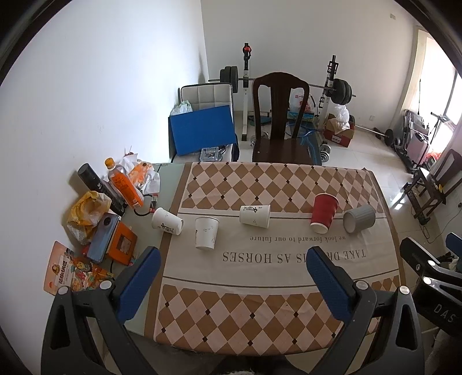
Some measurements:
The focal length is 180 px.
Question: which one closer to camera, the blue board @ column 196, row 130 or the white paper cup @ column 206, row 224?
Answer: white paper cup

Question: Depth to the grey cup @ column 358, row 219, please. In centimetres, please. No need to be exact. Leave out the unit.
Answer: 47

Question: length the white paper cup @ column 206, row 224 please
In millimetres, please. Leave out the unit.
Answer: 98

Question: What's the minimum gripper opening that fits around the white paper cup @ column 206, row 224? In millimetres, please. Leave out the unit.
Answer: 60

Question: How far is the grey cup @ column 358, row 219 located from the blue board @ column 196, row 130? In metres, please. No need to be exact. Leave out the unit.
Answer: 1.10

